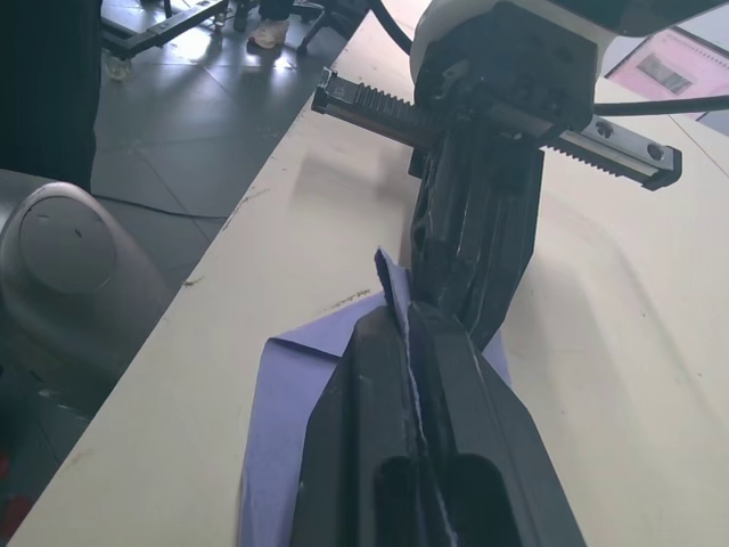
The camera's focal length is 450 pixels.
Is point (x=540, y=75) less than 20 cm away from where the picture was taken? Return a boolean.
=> true
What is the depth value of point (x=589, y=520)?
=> 11.3 cm
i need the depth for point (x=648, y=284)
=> 21.2 cm
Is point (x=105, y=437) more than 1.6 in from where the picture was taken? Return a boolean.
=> true
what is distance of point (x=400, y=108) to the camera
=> 15.0 cm
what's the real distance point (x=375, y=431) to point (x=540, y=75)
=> 10.8 cm
